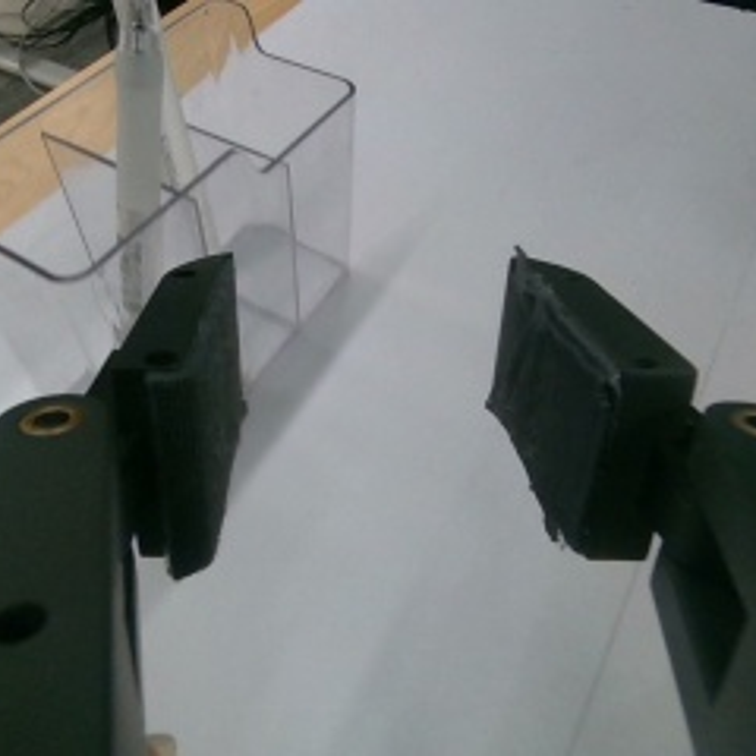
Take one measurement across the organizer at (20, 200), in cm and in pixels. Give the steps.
True size ≈ 12.9 cm
Opposite edges: (7, 335), (350, 106)
Size in the image = sqrt((350 - 7)^2 + (335 - 106)^2) = 412 px
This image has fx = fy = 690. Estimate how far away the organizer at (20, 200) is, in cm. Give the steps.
Depth = focal length * true size / size in the image = 690 * 12.9 / 412 = 21.6 cm
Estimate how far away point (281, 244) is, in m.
0.232
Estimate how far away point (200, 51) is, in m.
0.238
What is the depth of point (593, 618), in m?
0.206
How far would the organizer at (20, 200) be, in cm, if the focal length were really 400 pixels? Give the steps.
Depth = focal length * true size / size in the image = 400 * 12.9 / 412 = 12.5 cm
